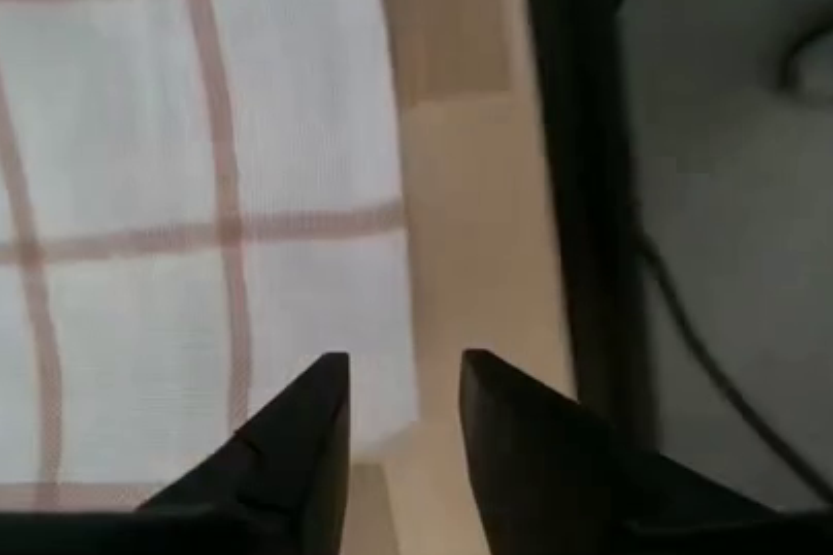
how far forward along the gripper's axis is the cloth at pixel [46, 221] relative to the finger tips
Report lengths in cm.
7.3cm

Tell me which way, left or right, the TCP should go for the cloth at pixel [46, 221].
left

how much up/down does the arm need to go, in the tool frame, to face the cloth at pixel [46, 221] straight on
Report lengths in cm.
up 0.7cm

